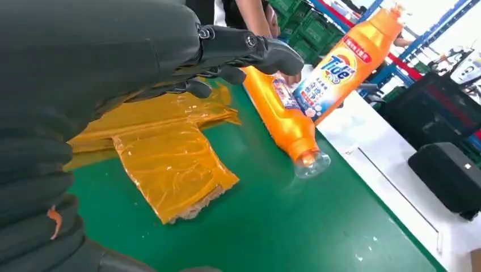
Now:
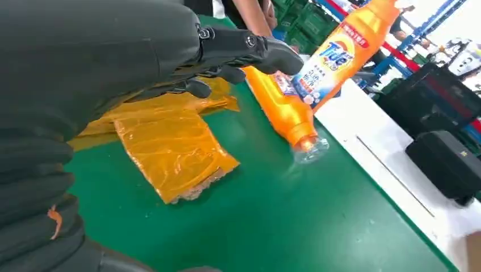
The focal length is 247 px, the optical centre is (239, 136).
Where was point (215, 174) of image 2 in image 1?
[214, 192]
